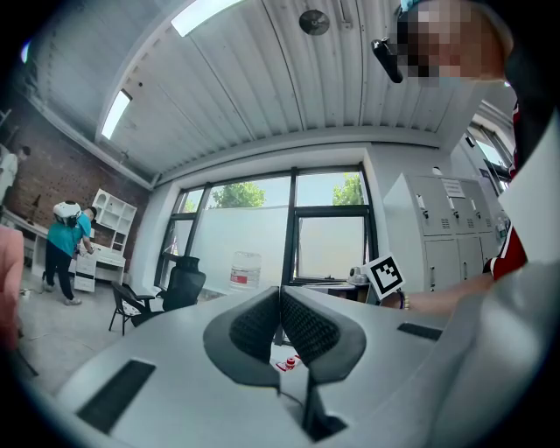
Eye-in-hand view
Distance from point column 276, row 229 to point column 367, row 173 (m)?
1.45
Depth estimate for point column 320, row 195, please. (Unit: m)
1.79
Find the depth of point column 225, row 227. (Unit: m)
2.07
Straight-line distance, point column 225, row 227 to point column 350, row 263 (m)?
1.90
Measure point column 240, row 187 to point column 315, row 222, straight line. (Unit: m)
1.45
